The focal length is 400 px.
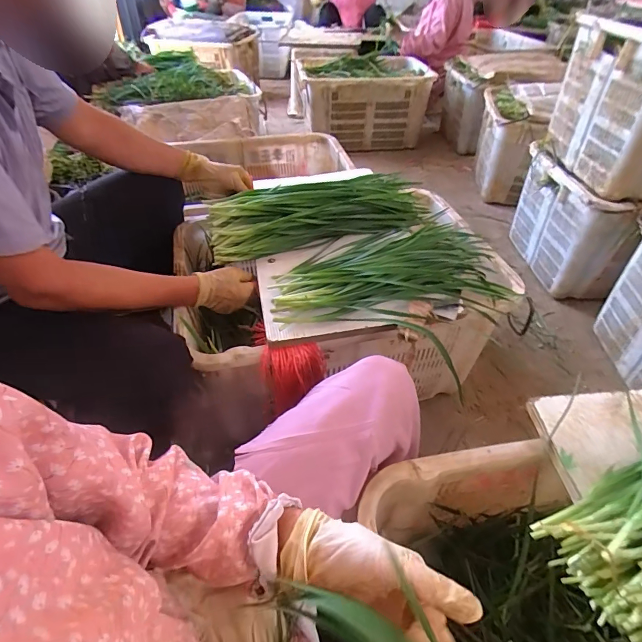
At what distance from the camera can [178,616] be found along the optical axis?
1.106ft

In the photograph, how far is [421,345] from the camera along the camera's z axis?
0.81 metres

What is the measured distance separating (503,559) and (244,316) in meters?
0.73

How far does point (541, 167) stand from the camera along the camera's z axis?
1404mm

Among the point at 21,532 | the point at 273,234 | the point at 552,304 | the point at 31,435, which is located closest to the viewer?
the point at 21,532

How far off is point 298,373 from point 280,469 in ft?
0.68

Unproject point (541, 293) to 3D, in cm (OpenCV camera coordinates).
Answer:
(82.6, -10.5, 148.2)

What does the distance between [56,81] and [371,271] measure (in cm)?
68.9

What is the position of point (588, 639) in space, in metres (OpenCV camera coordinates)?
(0.395, 0.469, 0.582)

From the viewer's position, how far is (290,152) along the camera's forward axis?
4.878 ft

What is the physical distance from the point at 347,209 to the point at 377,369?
1.470 ft

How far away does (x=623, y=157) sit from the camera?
3.506 ft

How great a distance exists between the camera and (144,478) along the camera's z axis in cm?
36.9

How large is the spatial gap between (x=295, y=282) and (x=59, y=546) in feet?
1.77

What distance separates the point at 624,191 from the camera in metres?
1.15

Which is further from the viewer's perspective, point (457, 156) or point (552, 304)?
point (457, 156)

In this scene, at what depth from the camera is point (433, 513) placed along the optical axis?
652mm

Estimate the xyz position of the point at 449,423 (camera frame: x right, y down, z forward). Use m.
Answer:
(0.333, 0.267, 1.027)

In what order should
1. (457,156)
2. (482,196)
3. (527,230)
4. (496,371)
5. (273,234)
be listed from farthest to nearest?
(457,156) → (482,196) → (527,230) → (496,371) → (273,234)

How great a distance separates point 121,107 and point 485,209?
1715 millimetres

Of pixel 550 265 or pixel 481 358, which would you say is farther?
pixel 550 265

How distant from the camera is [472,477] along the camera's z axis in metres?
0.57

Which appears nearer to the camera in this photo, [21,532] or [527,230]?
[21,532]
